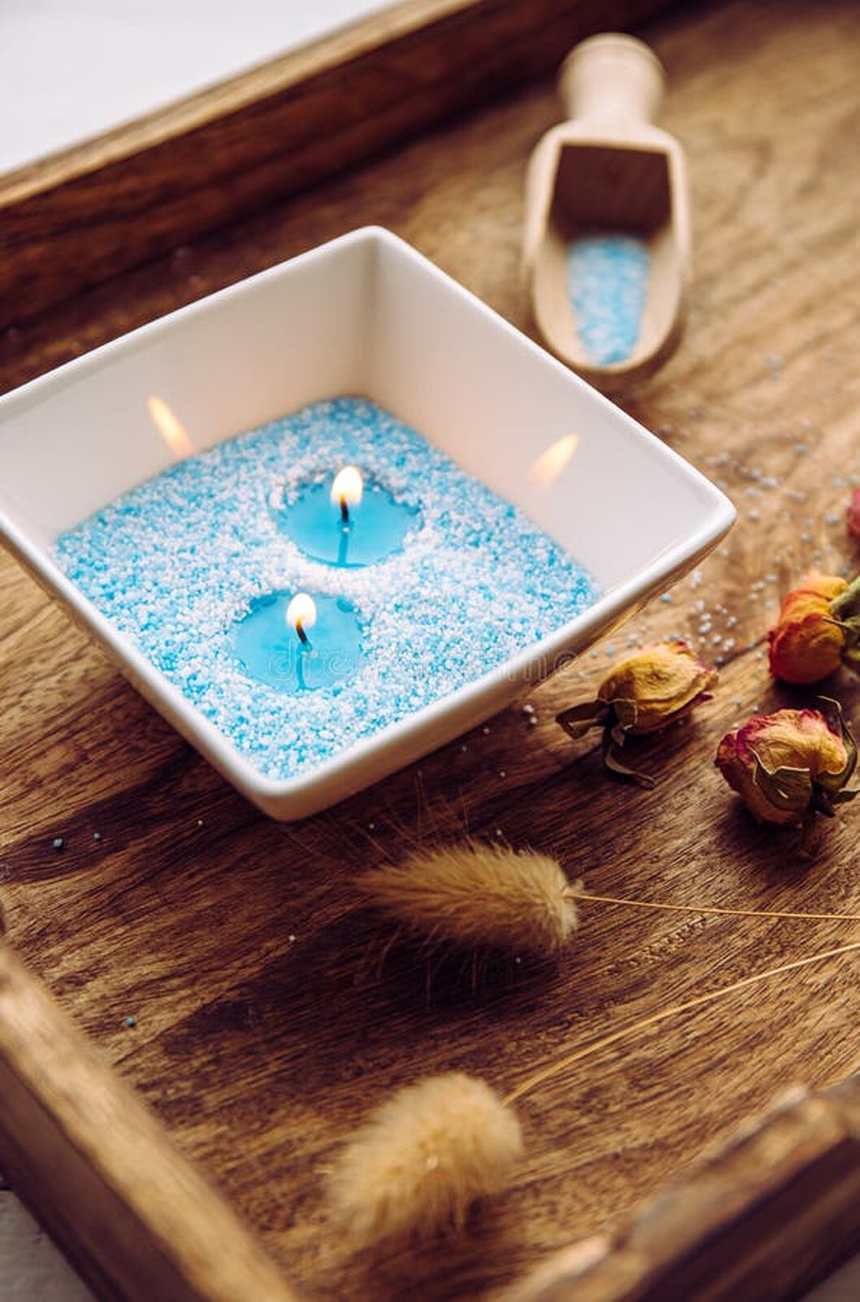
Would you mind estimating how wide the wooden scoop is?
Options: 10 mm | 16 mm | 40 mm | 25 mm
40 mm
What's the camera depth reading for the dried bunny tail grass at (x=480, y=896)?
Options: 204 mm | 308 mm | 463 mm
463 mm
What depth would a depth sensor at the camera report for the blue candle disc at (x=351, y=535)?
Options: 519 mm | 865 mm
519 mm
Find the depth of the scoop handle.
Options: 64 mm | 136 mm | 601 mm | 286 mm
601 mm
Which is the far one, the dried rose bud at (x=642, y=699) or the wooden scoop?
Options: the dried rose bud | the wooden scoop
the wooden scoop
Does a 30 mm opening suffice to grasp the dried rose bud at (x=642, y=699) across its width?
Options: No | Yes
Yes
